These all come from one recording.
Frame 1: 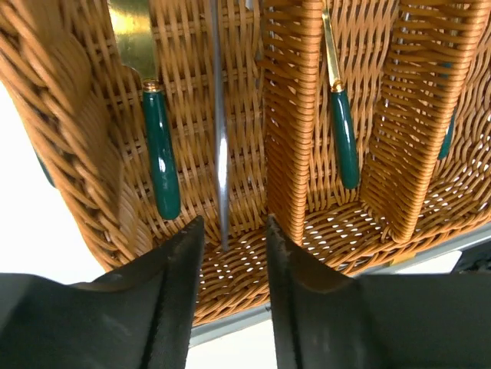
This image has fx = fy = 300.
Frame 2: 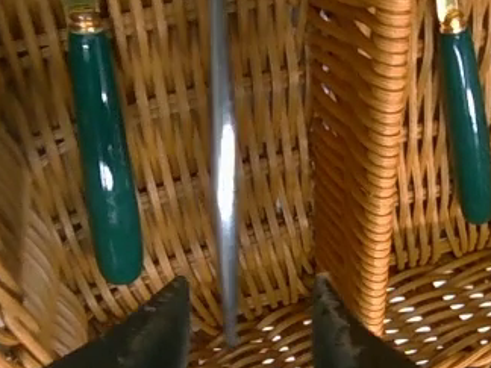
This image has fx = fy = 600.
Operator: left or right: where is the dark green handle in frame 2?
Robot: Left
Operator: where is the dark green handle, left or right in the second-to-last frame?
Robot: Left
